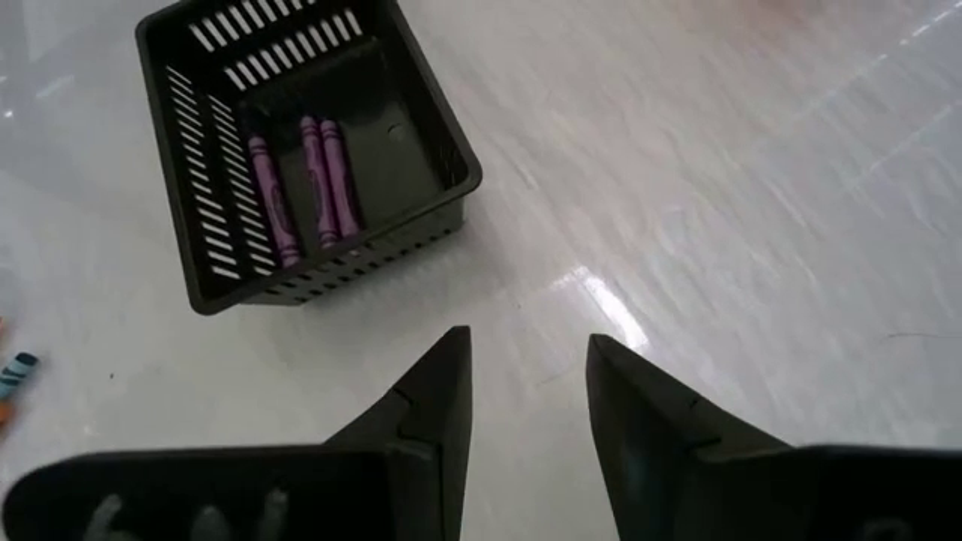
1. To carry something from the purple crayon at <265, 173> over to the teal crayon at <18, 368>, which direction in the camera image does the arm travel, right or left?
left
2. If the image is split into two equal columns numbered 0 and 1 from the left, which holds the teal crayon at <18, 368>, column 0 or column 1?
column 0
